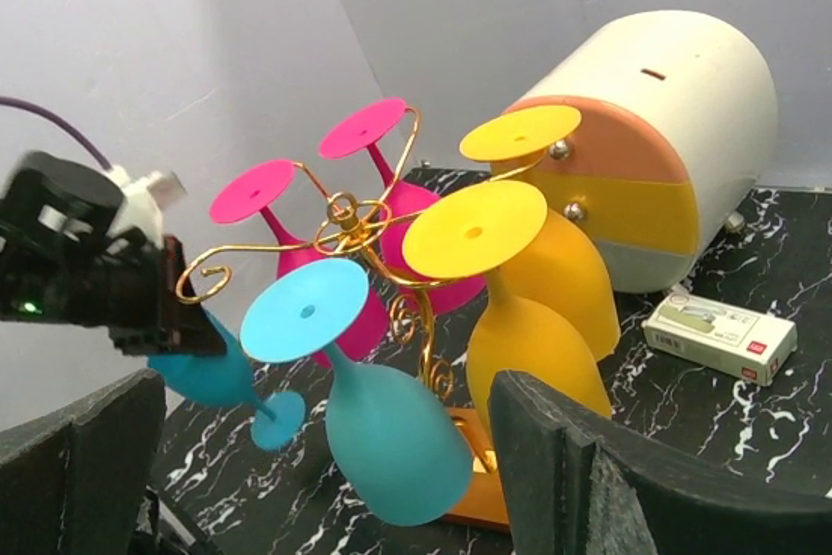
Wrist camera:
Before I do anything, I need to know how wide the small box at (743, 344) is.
about 6.2 cm
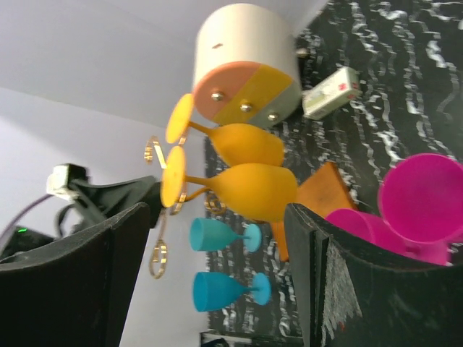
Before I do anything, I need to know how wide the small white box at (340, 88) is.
about 6.2 cm
